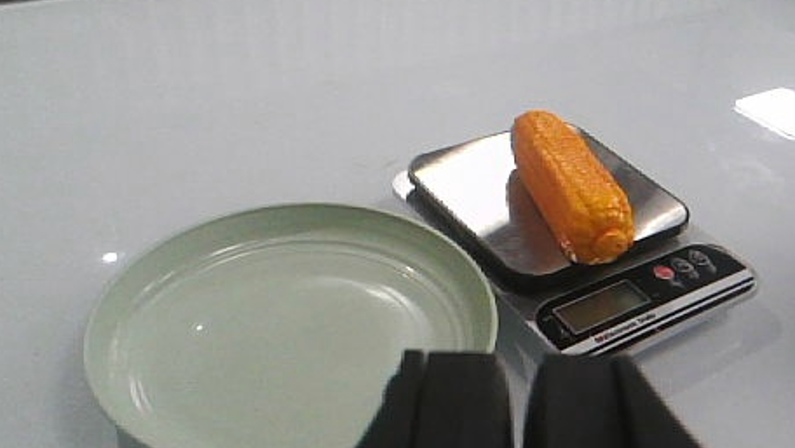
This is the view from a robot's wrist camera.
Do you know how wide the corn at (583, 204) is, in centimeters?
~4.3 centimeters

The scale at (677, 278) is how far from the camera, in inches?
~19.4 inches

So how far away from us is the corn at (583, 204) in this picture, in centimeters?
~45.4 centimeters

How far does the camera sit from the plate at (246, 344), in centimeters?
~44.0 centimeters

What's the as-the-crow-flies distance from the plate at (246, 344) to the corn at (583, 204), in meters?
~0.189 meters

